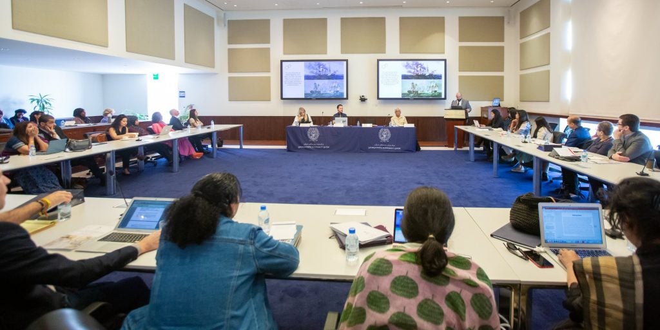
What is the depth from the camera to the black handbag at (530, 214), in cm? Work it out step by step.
Edge pixels: (513, 201), (569, 201)
Physical size across the line of sight ≈ 29.9 cm
Apparent size = 569 - 513 = 56 px
Focal length ≈ 400 px
Distance = focal length × physical size / apparent size = 400 × 29.9 / 56 = 213.6 cm
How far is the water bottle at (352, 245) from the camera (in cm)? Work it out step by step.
Edge pixels: (352, 226), (352, 264)
Physical size across the line of sight ≈ 17.2 cm
Apparent size = 264 - 226 = 38 px
Distance = focal length × physical size / apparent size = 400 × 17.2 / 38 = 181.1 cm
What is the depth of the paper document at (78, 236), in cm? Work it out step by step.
Edge pixels: (49, 250), (111, 225)
Physical size across the line of sight ≈ 34.7 cm
Apparent size = √((111 - 49)² + (250 - 225)²) = 67 px
Distance = focal length × physical size / apparent size = 400 × 34.7 / 67 = 207.2 cm
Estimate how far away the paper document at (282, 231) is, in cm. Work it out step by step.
Edge pixels: (269, 230), (296, 230)
Physical size across the line of sight ≈ 14.3 cm
Apparent size = 296 - 269 = 27 px
Distance = focal length × physical size / apparent size = 400 × 14.3 / 27 = 211.9 cm
